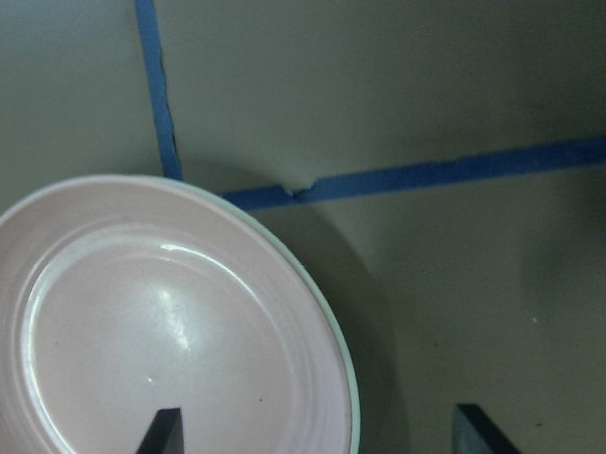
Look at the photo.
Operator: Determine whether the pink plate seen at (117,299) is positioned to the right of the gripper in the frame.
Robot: No
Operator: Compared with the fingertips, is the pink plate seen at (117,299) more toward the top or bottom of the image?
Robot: Top
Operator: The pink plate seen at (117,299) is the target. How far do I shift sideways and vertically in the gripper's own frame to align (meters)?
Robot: 0.095 m to the left, 0.022 m up
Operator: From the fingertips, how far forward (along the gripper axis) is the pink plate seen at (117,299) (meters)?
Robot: 0.088 m
